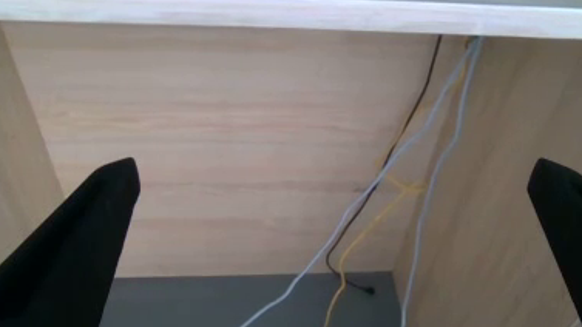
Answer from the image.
Query: The spot at pixel <40, 60> vs the spot at pixel <417, 204>, which is nearer the lens?
Result: That's the spot at pixel <40, 60>.
Query: The spot at pixel <348, 57> vs the spot at pixel <355, 185>, which is nearer the lens?
Result: That's the spot at pixel <348, 57>.
Query: The spot at pixel <383, 40> vs the spot at pixel <508, 278>, which is nearer the lens?
Result: That's the spot at pixel <508, 278>.
Query: Roughly how far is the spot at pixel <508, 278> from the spot at pixel <417, 204> in the actual scene?
Result: About 372 millimetres.
Query: What's the depth to the spot at pixel <186, 209>?
Result: Around 1076 millimetres.
Query: How far off is the spot at pixel <40, 60> from the spot at pixel <348, 57>?
Result: ~494 millimetres
